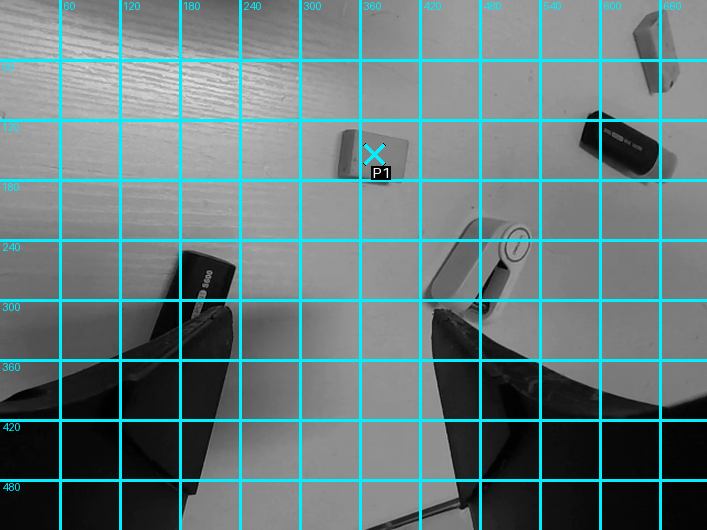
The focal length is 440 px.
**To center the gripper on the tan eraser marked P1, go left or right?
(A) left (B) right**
B

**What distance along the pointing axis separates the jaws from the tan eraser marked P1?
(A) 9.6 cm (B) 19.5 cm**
A

